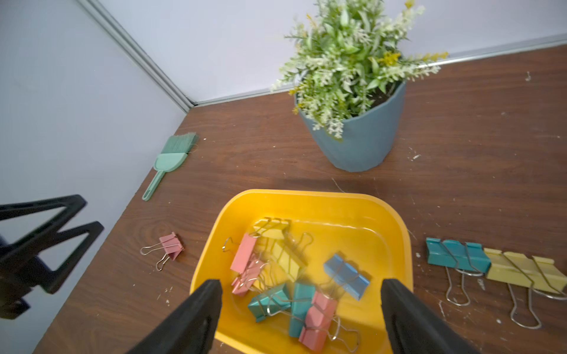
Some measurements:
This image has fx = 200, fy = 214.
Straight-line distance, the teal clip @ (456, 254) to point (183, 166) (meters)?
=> 0.577 m.
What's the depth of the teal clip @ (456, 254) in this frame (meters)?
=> 0.211 m.
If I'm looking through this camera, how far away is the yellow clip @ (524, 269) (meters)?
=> 0.187 m.
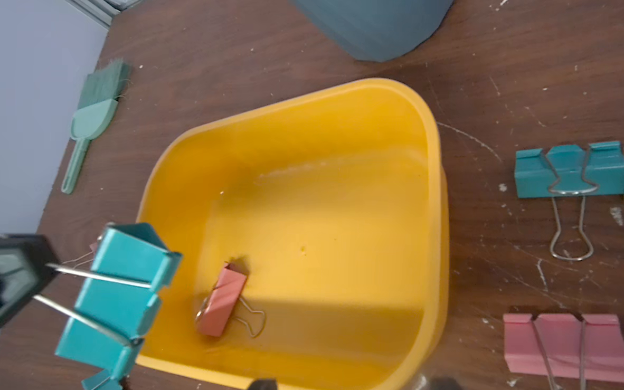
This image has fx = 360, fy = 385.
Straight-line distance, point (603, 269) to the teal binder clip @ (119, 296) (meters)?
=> 0.224 m.
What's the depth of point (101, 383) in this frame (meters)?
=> 0.355 m.
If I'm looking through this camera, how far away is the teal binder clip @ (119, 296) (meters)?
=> 0.139 m.
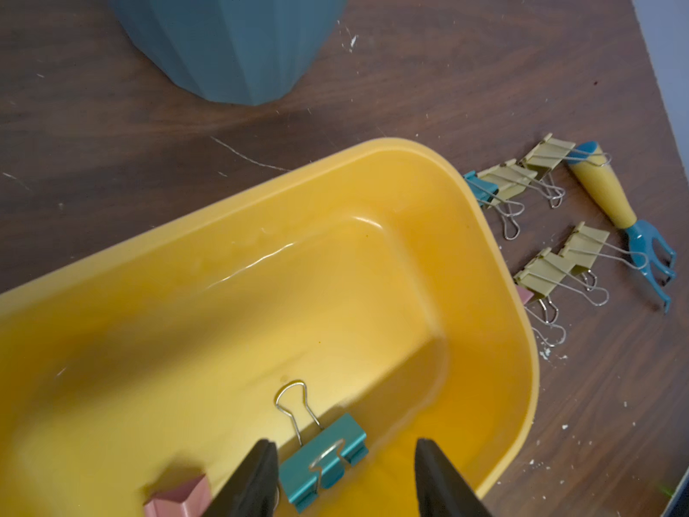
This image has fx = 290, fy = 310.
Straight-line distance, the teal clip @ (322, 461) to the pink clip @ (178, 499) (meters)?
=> 0.070 m.
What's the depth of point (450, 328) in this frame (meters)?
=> 0.205 m.
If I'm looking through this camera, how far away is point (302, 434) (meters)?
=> 0.164 m.
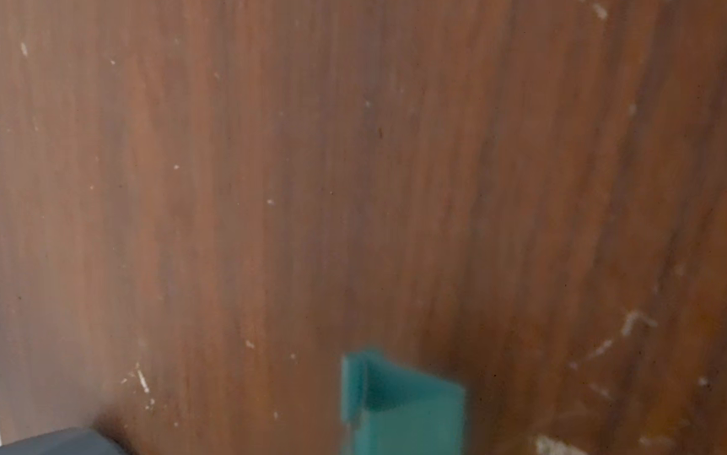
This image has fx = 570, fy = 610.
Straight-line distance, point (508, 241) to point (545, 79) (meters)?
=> 0.027 m.
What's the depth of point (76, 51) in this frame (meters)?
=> 0.194 m.
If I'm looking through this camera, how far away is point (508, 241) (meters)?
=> 0.105 m.
